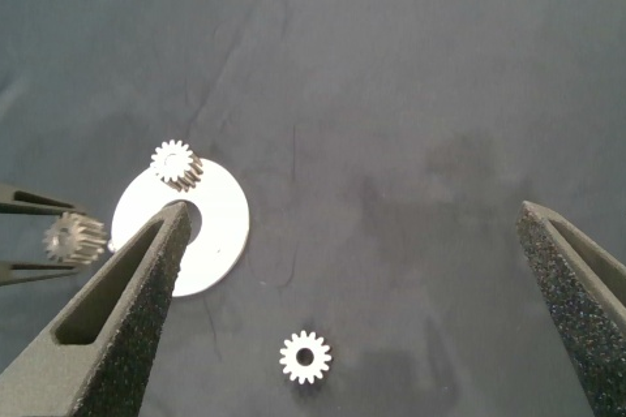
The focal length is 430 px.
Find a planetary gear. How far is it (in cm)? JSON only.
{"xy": [74, 236], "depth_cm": 37.6}
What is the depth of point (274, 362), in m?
0.371
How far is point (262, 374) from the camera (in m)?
0.370
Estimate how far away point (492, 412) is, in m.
0.338
